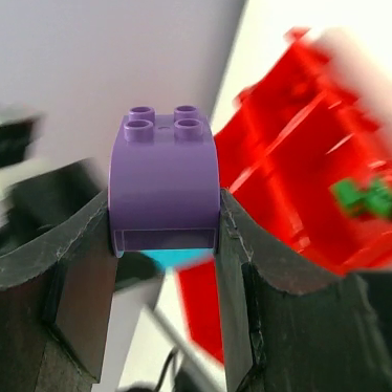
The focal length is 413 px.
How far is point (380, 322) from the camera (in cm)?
3.1
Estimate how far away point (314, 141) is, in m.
0.510
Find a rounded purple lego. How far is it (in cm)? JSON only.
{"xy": [164, 175], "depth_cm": 12.4}
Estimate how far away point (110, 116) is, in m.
0.796
